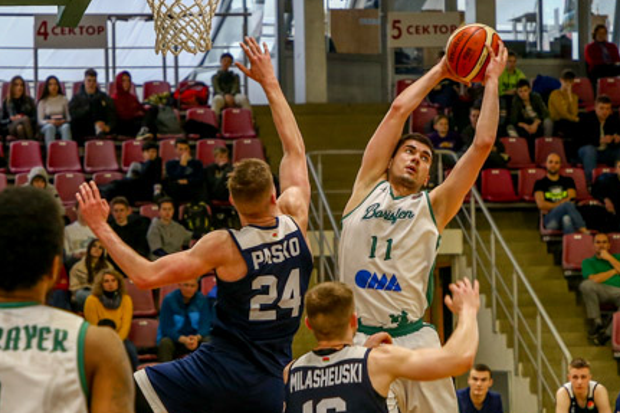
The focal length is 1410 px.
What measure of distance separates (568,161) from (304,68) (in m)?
4.58

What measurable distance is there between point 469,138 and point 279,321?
39.5ft

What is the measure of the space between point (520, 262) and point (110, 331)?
14.3m

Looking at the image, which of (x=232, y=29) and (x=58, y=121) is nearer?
(x=58, y=121)

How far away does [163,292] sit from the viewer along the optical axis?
15302 millimetres

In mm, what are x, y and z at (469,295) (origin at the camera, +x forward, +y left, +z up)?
(4859, -544, -305)

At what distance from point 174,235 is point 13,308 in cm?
1174

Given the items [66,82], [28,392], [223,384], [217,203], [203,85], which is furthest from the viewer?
[66,82]

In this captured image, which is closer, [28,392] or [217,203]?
[28,392]

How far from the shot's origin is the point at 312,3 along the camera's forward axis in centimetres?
2159

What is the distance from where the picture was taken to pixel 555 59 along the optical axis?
24.3m

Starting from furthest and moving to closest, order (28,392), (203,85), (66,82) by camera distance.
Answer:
(66,82) → (203,85) → (28,392)

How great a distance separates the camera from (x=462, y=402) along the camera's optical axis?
1299cm

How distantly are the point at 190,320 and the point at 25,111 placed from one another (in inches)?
203

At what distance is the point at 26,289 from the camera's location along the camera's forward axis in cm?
318

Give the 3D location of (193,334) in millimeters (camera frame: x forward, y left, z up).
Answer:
(13702, 1133, -1245)

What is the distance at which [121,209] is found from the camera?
14.6 meters

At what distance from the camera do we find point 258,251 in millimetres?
6034

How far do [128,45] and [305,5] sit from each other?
356cm

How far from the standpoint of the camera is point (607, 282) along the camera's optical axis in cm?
1609

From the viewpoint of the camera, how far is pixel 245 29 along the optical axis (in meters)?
23.3

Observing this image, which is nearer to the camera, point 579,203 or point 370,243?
point 370,243

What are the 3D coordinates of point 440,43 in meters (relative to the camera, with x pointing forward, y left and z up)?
(22.04, -2.02, 2.51)
